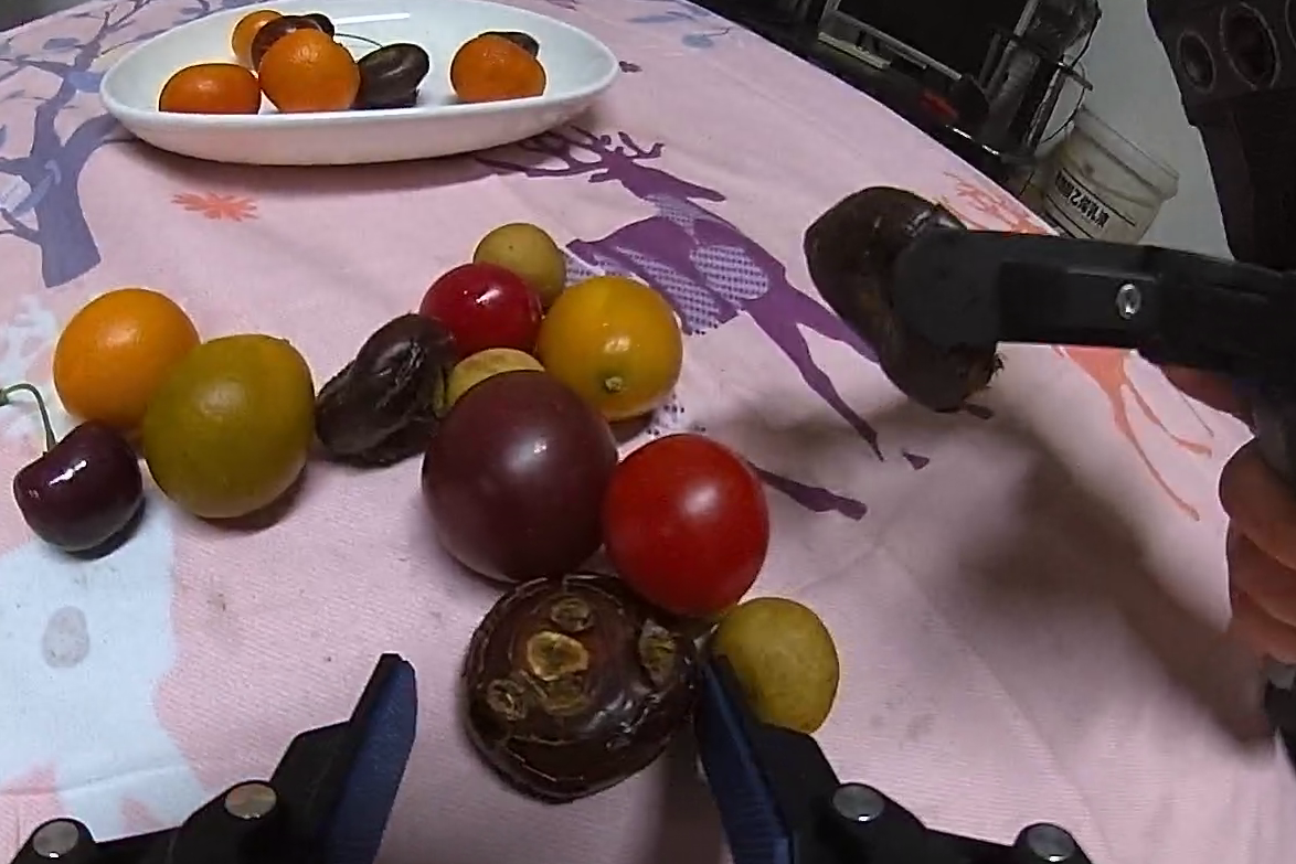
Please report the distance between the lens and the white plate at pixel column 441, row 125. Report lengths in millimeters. ~210 mm
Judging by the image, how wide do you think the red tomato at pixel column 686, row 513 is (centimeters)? ~2.8 cm
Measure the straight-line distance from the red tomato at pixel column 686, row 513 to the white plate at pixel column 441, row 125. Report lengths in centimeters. ~18.2 cm
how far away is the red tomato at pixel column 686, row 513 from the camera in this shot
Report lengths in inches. ~4.1 in
